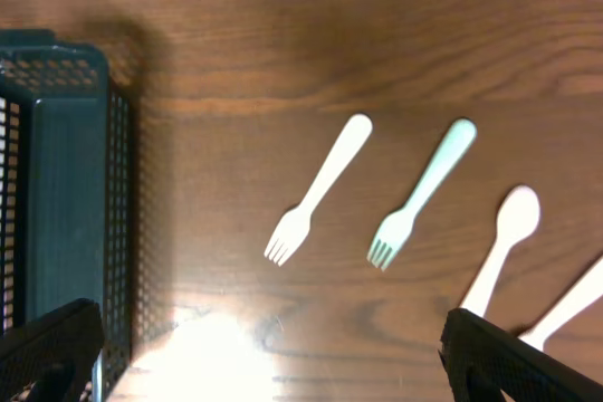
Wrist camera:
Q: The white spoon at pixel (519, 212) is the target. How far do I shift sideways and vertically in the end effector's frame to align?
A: The gripper should go 23.0 centimeters right and 7.8 centimeters down.
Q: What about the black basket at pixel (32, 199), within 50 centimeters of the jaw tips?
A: yes
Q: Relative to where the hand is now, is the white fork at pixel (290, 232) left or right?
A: Confirmed: right.
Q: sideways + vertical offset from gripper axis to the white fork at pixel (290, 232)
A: To center the white fork at pixel (290, 232) on the tool axis, the gripper moves 1.9 centimeters right and 10.0 centimeters down.
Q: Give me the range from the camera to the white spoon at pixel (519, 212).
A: About 33.1 centimeters.
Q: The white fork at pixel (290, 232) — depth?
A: Close to 34.3 centimeters.
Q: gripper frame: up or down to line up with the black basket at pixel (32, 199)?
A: It's down in the gripper's frame.
